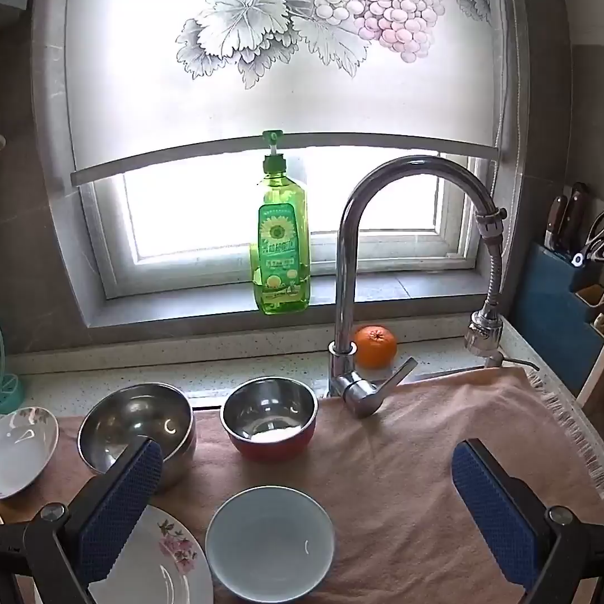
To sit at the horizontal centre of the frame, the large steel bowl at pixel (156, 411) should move right.
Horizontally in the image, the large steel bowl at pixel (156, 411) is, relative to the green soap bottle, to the left.
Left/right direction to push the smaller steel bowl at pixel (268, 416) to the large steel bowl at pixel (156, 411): left.
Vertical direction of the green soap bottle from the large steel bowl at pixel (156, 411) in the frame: up
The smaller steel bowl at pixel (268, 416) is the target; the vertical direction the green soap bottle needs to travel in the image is down.
